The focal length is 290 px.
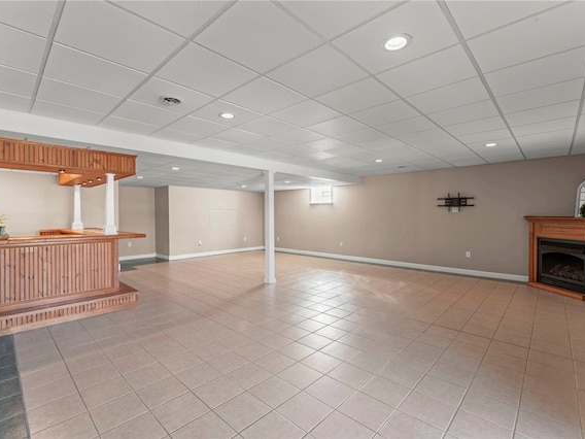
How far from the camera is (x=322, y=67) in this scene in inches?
89.0

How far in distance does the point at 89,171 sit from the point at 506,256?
26.7 feet

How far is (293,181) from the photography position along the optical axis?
337 inches

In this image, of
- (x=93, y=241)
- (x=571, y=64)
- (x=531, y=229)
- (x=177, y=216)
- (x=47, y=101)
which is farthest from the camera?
(x=177, y=216)

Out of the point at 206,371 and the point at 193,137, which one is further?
the point at 193,137

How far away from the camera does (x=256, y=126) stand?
3.67 metres

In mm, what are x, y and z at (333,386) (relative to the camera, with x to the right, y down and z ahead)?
(337, 1400, 2452)

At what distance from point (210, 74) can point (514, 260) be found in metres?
7.06

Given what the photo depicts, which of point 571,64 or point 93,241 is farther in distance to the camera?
point 93,241

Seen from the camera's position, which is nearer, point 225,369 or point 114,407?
point 114,407

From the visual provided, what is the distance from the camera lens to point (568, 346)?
322 cm

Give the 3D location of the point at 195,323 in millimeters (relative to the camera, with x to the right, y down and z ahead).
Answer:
(-1312, 1390, 3881)

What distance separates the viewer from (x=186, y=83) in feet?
8.21

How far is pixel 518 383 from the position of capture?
252cm

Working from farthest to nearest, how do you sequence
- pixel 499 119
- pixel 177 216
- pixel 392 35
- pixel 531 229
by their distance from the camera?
pixel 177 216
pixel 531 229
pixel 499 119
pixel 392 35

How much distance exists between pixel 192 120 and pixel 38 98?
1.41 metres

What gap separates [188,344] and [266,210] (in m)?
3.47

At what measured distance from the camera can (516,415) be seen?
2.12 m

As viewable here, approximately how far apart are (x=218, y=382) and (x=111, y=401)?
31.9 inches

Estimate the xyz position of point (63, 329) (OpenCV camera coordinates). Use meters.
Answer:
(-2.94, 1.40, 3.65)

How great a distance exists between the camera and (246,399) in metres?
2.26

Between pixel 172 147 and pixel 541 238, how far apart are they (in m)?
7.03

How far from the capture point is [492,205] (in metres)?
6.64
